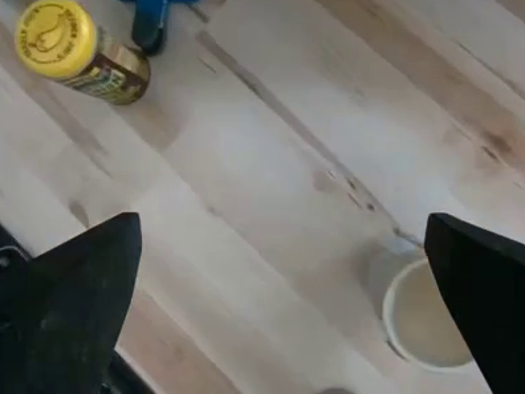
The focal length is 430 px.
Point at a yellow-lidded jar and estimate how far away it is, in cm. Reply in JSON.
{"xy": [68, 49], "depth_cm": 25.2}
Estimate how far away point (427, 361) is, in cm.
20.7
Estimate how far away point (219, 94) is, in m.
0.35
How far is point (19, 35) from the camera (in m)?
0.26
